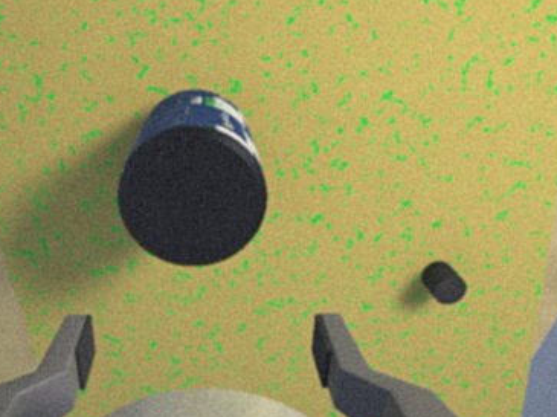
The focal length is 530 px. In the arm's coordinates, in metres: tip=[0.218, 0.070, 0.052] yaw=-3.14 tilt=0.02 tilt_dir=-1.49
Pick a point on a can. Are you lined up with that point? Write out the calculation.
Can: at (193, 182)
Where the gripper would land: (203, 199)
Gap right in the picture ≈ -0.005 m
Gap up in the picture ≈ 0.009 m
Picture right, in the arm's axes = (cos(yaw), sin(yaw)) = (cos(-3.14), sin(-3.14)) = (-1.000, -0.002)
Picture up, in the arm's axes = (-sin(yaw), cos(yaw)) = (0.002, -1.000)
Move = gap right * picture right + gap up * picture up = -0.005 * (-1.000, -0.002) + 0.009 * (0.002, -1.000) = (0.005, -0.009) m
New position = tip + move = (0.218, 0.070) + (0.005, -0.009) = (0.223, 0.061) m
Distance to move = sqrt(0.005^2 + (-0.009)^2) = 0.010 m
Lined up (within 0.02 m)? 0.010 < 0.02, so yes
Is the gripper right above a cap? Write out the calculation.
Cap: at (443, 283)
Where the gripper would land: (203, 199)
Gap right in the picture ≈ 0.171 m
Gap up in the picture ≈ -0.096 m
Picture right, in the arm's axes = (cos(yaw), sin(yaw)) = (cos(-3.14), sin(-3.14)) = (-1.000, -0.002)
Picture up, in the arm's axes = (-sin(yaw), cos(yaw)) = (0.002, -1.000)
Move = gap right * picture right + gap up * picture up = 0.171 * (-1.000, -0.002) + (-0.096) * (0.002, -1.000) = (-0.171, 0.096) m
New position = tip + move = (0.218, 0.070) + (-0.171, 0.096) = (0.047, 0.166) m
Distance to move = sqrt((-0.171)^2 + 0.096^2) = 0.196 m
Lined up (within 0.02 m)? 0.196 >= 0.02, so no
